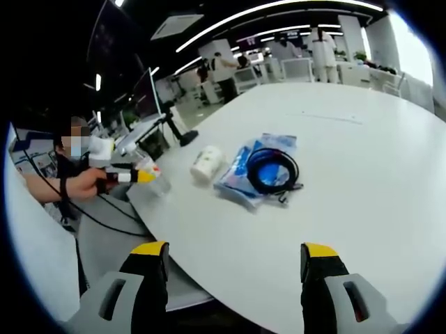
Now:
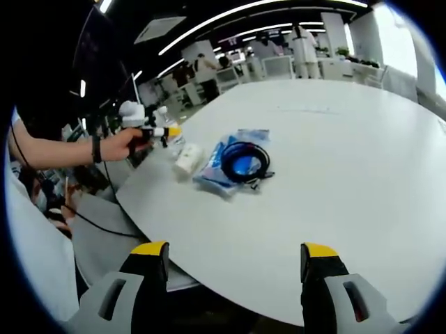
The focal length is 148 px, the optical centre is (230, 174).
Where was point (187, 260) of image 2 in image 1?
[204, 274]
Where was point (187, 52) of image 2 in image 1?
[205, 50]
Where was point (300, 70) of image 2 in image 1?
[319, 73]
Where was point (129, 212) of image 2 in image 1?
[139, 212]
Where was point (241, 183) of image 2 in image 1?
[267, 194]
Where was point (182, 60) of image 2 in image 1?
[200, 58]
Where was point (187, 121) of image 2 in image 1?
[205, 120]
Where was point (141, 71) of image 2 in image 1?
[158, 67]
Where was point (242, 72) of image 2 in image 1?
[260, 72]
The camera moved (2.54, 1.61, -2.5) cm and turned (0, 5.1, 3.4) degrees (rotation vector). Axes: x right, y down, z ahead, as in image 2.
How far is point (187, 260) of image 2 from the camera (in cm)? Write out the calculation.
Match in image 1: (204, 274)
Lens distortion: too large to triangulate
Depth by eye ≈ 22.1 cm
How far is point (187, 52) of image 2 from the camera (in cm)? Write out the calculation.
Match in image 1: (205, 50)
Lens distortion: too large to triangulate
Depth by eye ≈ 339.9 cm
